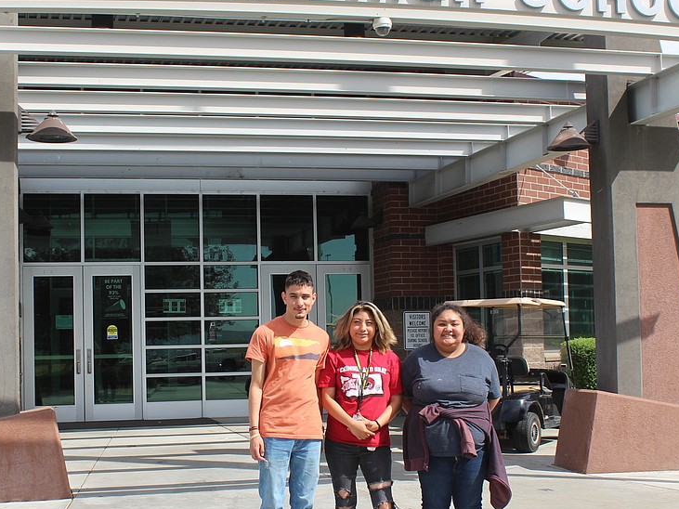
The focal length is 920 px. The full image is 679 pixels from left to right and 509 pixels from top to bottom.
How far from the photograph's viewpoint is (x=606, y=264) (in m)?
9.72

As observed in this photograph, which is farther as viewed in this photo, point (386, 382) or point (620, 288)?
point (620, 288)

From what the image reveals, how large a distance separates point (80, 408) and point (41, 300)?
1823 millimetres

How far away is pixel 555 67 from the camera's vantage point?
8806 mm

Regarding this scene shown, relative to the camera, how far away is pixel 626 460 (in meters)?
9.12

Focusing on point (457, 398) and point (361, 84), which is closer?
point (457, 398)

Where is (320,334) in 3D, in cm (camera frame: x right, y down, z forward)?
(-11, 47, 537)

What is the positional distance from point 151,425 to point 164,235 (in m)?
3.16

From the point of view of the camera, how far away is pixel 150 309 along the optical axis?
15.0m

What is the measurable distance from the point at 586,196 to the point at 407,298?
3.30 metres

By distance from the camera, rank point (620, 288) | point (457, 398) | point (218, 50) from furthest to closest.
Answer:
point (620, 288) > point (218, 50) > point (457, 398)

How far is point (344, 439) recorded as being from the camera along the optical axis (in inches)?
202

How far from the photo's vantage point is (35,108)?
381 inches

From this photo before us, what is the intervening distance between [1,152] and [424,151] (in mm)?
5728

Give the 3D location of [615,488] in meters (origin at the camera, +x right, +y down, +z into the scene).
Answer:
(2.44, 2.07, 8.27)

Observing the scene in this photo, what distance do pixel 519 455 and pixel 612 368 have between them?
5.22 ft

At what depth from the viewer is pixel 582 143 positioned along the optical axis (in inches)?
372

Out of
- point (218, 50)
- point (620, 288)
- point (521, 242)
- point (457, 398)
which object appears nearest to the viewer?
point (457, 398)

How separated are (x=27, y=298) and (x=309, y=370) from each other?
1032 centimetres

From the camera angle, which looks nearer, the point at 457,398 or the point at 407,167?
the point at 457,398

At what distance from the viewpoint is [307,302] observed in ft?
17.3

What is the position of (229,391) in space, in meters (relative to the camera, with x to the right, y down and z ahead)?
(-1.82, 2.28, 15.23)

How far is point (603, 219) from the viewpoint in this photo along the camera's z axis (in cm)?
978
